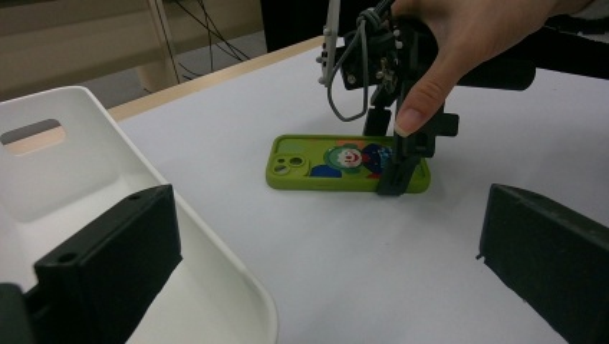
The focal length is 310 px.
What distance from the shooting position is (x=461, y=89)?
0.450 meters

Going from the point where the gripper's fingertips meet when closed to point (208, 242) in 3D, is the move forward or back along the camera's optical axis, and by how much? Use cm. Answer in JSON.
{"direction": "forward", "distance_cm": 2.0}

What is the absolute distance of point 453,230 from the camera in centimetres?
25.0

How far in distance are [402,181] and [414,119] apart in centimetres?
7.5

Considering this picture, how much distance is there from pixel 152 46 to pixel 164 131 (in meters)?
1.457

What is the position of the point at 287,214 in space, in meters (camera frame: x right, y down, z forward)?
(-0.013, 0.036, 0.266)

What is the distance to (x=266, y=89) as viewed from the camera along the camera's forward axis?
467 mm

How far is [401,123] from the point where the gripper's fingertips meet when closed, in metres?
0.112

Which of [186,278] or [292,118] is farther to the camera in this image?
[292,118]

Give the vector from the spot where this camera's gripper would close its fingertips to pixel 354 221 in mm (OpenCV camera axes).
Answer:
(32, 33, 145)

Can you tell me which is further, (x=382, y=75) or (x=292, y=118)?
(x=292, y=118)

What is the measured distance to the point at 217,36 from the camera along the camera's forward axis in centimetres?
172.9

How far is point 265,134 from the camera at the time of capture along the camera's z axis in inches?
14.52

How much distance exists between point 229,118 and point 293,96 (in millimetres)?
101

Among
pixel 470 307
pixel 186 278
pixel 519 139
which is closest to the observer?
pixel 470 307

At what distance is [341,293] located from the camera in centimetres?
20.9

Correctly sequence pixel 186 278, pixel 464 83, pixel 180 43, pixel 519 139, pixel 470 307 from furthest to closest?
pixel 180 43 > pixel 519 139 > pixel 464 83 > pixel 186 278 > pixel 470 307

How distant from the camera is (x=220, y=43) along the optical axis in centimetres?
197.3

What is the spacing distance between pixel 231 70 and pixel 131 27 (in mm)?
1223

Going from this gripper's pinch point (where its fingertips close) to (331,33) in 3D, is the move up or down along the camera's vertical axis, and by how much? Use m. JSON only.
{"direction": "up", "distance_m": 0.109}

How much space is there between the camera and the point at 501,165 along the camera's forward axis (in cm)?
31.3

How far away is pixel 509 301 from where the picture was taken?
0.661 ft

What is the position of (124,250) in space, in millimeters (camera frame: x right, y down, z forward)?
(-38, 16, 65)

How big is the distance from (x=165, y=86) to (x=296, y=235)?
1.837 metres

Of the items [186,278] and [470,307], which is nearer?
[470,307]

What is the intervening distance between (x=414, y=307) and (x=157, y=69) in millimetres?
1935

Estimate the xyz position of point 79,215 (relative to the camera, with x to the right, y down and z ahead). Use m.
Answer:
(-0.194, 0.037, 0.268)
